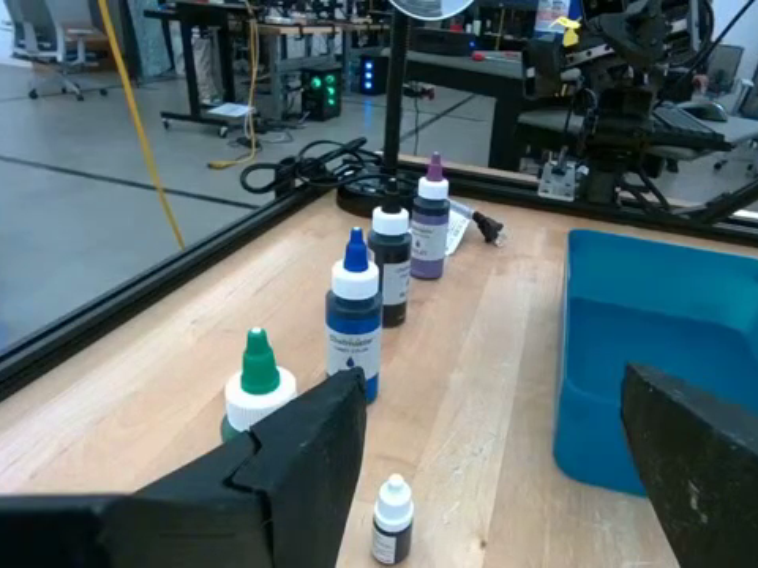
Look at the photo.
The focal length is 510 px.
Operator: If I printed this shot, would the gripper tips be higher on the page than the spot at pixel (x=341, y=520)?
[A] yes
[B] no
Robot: [A]
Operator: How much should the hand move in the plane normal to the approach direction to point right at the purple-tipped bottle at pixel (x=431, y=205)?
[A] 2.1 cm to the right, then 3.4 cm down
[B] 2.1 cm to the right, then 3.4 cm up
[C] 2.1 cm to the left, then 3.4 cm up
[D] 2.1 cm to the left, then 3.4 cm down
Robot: [D]
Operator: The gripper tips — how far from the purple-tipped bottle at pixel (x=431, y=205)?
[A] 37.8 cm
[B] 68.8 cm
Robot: [A]
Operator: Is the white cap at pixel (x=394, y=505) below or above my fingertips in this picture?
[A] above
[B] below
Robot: [B]
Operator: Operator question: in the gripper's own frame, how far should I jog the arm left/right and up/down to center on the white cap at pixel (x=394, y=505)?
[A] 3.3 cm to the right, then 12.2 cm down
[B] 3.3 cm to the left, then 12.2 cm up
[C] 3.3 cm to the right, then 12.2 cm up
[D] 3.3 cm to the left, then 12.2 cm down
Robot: [D]
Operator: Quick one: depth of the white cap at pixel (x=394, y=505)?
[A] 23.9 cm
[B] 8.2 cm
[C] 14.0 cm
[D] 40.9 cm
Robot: [A]
